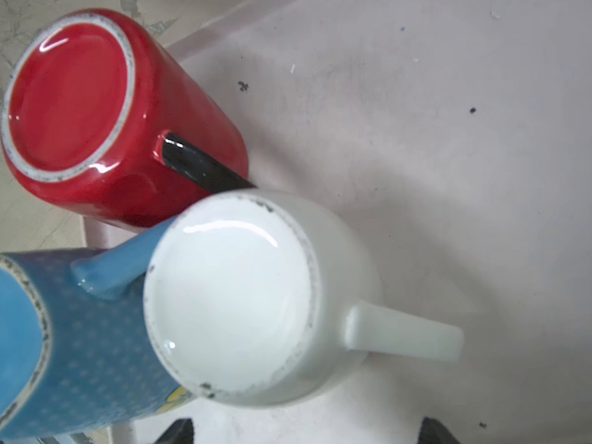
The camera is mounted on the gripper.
With the white mug at [265, 314] as the reference, the blue mug at [43, 363] lies to the left in the picture.
Pushing the red mug at [104, 103] to the white mug at [265, 314] moves it, in depth from the camera, closer
In this shot, the vertical image direction of the blue mug at [43, 363] with respect to the red mug at [104, 103] is down.
Horizontal direction the tray at [529, 127] must be moved in the image to align with the gripper: left.
direction to move the red mug at [104, 103] to reach the white mug at [265, 314], left or right: right
The vertical direction in the picture that takes the white mug at [265, 314] to the red mug at [104, 103] is up.
Along the camera's depth axis, the white mug at [265, 314] relative to the tray at [529, 127] is closer.
the blue mug at [43, 363] is the destination; in depth from the camera, the tray at [529, 127] goes closer
